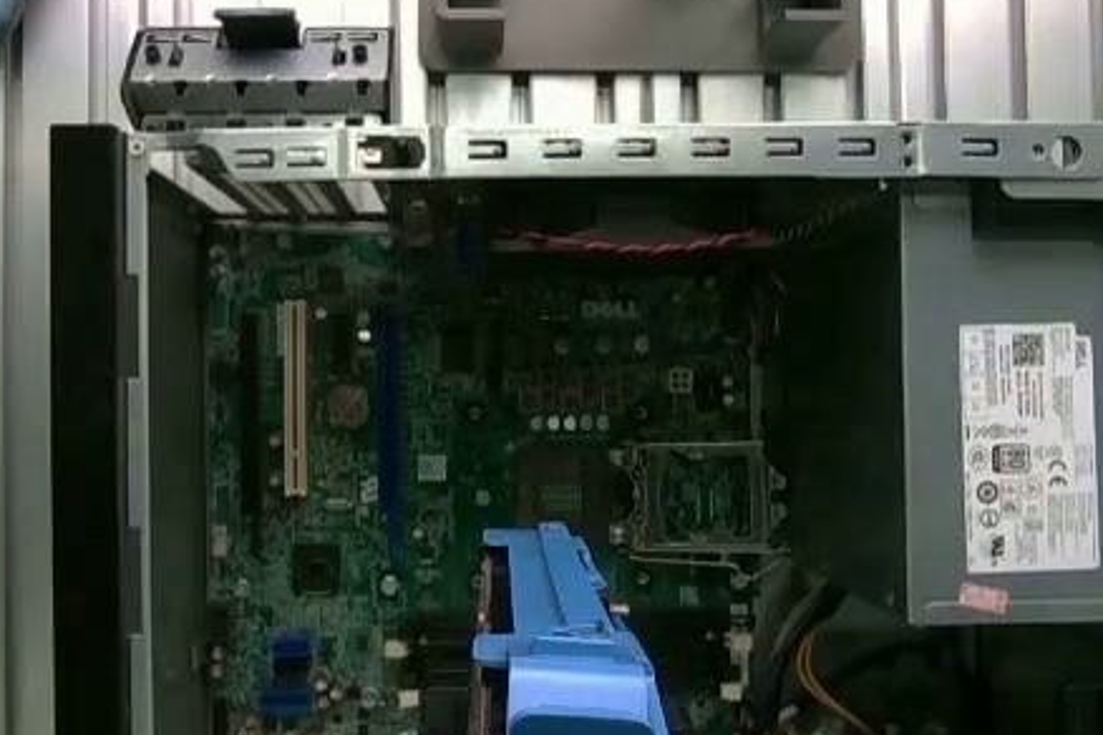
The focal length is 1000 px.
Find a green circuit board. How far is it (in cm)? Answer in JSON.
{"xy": [464, 401], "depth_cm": 44.6}
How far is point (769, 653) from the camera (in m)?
0.447
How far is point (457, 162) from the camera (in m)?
0.293
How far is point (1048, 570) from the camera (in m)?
0.309
